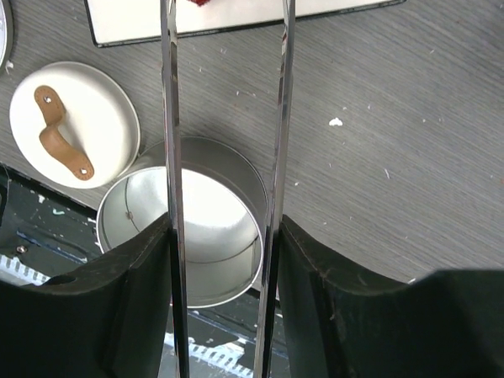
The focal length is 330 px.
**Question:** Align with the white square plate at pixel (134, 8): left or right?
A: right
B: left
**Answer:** B

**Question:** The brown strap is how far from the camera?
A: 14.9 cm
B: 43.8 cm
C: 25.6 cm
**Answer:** C

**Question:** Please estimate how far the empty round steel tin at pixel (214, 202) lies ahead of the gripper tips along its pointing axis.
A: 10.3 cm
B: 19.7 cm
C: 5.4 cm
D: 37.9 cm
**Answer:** A

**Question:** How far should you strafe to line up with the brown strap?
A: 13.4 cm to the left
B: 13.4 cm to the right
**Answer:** A

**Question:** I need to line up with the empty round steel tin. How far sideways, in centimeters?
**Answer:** 1.3 cm to the left

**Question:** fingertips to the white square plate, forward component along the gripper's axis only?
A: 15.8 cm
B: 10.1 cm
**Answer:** A

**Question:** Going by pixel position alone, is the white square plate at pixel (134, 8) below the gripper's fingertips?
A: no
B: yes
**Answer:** A

